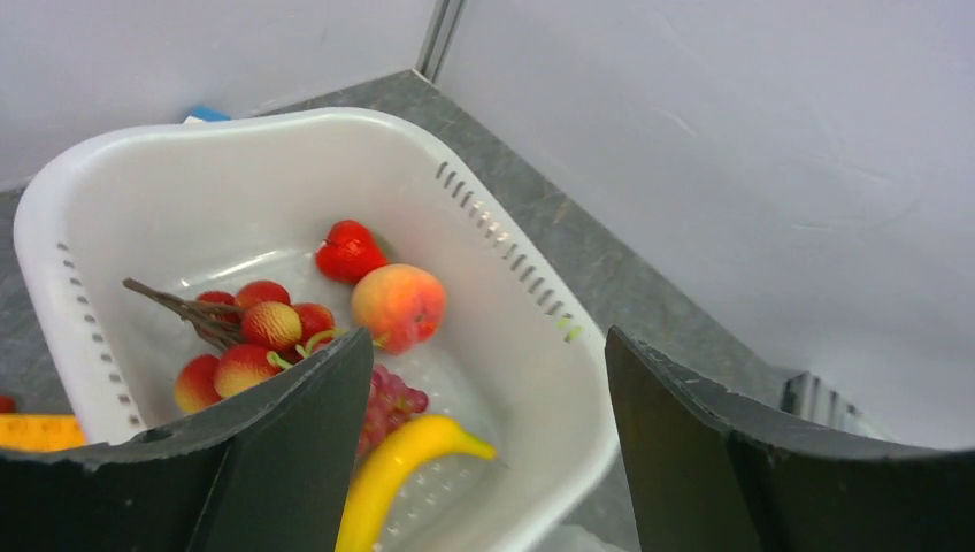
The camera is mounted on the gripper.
what move in the camera's directions, left/right, up/down and forward/back, gets the orange-red fruit at pixel (194, 391) to where the red fruit at pixel (350, 255) is? -> 6.3 cm to the right, 9.2 cm up, 12.6 cm forward.
Which way in the image, up or down, should the robot move the orange-red fruit at pixel (194, 391) to put it at the orange-pink peach at pixel (397, 296)? -> Up.
What horizontal direction, left or right, takes the orange-pink peach at pixel (397, 296) to the orange-red fruit at pixel (194, 391) in this picture? -> Left.
